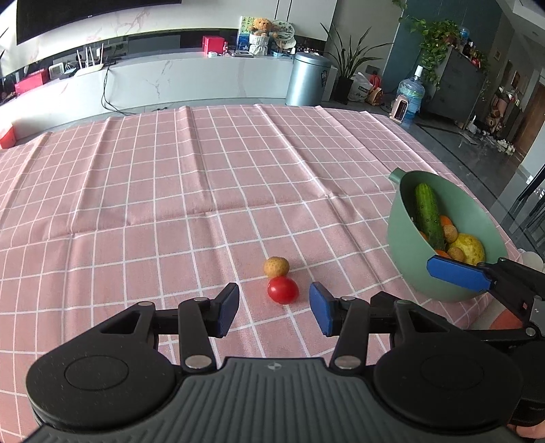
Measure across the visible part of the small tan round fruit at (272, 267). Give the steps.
Actual size: about 2.5 cm
Edges: (263, 267), (289, 267)
Apparent size = 289 - 263 = 26 px
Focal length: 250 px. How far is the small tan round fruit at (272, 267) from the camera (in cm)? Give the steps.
Depth = focal length * actual size / apparent size = 250 * 2.5 / 26 = 24.0 cm
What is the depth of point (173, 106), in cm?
140.1
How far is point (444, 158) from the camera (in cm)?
165.9
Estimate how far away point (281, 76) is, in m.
1.579
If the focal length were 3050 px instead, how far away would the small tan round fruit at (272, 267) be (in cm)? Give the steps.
Depth = focal length * actual size / apparent size = 3050 * 2.5 / 26 = 293.3 cm
